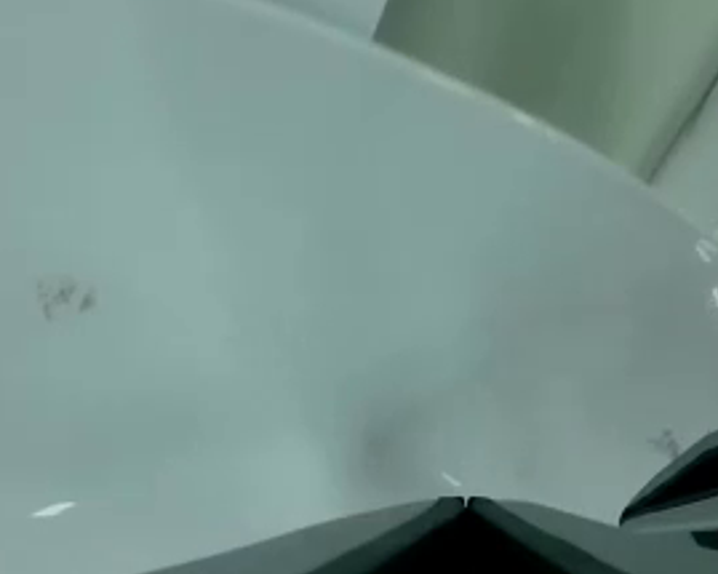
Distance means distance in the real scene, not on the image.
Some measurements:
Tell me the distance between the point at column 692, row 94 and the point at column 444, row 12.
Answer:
0.637 meters.
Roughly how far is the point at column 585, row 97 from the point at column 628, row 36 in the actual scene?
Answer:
0.129 meters.
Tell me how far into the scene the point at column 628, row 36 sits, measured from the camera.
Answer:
0.505 meters.
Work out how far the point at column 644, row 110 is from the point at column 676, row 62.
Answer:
0.116 meters.
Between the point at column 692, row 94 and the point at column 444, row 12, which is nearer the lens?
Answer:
The point at column 444, row 12.
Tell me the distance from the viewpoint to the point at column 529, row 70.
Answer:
0.522 meters.
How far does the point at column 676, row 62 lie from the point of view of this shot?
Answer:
0.560 meters.
